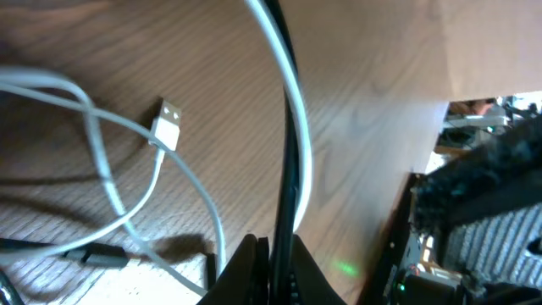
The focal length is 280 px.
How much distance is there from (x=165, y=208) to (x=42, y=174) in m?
0.059

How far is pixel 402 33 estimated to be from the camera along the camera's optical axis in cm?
43.7

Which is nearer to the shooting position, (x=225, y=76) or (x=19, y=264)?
(x=19, y=264)

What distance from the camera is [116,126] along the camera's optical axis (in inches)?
5.34

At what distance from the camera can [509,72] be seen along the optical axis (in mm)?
610

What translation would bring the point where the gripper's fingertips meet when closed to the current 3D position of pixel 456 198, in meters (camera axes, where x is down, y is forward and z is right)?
(-0.024, -0.040, 0.038)

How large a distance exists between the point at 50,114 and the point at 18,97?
12 millimetres

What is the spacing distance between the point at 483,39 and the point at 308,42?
57.1cm

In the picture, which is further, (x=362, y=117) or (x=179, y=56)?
(x=362, y=117)

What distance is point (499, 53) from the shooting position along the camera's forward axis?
0.598 metres

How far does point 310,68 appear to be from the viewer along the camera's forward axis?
25.4 centimetres

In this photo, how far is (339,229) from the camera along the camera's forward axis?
0.303 m

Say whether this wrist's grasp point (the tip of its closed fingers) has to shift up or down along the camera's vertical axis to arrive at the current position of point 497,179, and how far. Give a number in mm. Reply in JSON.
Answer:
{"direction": "up", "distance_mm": 28}

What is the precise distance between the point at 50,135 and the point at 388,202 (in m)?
0.404

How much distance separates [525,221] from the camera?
0.053m

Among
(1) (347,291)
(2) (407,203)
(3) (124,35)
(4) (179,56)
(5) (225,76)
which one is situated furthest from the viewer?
(2) (407,203)

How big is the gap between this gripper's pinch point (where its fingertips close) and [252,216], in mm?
113

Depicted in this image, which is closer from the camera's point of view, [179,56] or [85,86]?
[85,86]

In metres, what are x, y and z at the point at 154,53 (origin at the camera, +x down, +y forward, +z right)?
(-0.054, 0.148, -0.064)

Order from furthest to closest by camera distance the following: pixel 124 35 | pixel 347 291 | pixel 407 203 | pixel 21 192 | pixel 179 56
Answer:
pixel 407 203 > pixel 347 291 > pixel 179 56 > pixel 124 35 > pixel 21 192

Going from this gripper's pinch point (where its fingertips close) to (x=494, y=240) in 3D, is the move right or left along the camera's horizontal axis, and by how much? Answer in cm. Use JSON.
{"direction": "right", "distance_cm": 4.6}

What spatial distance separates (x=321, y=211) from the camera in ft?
0.901

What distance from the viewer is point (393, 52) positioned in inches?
16.18

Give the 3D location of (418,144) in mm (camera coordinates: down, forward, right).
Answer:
(-16, 518, 275)

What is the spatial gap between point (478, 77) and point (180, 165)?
2.476ft

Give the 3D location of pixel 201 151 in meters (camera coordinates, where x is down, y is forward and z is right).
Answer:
(-0.001, 0.172, -0.045)

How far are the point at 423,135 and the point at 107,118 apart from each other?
22.13 inches
